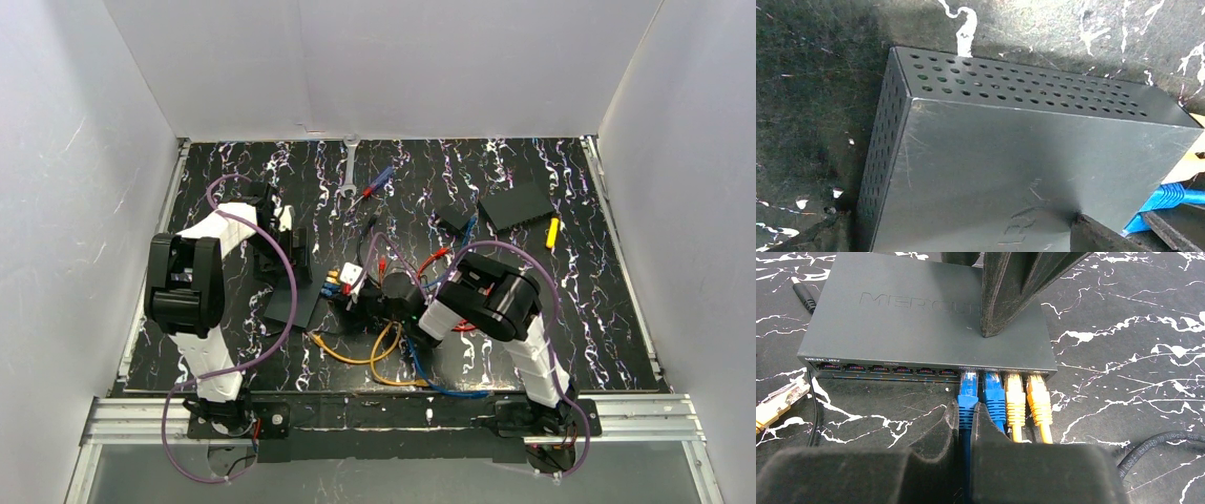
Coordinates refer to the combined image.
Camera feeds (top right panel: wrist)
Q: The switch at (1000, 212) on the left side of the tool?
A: No.
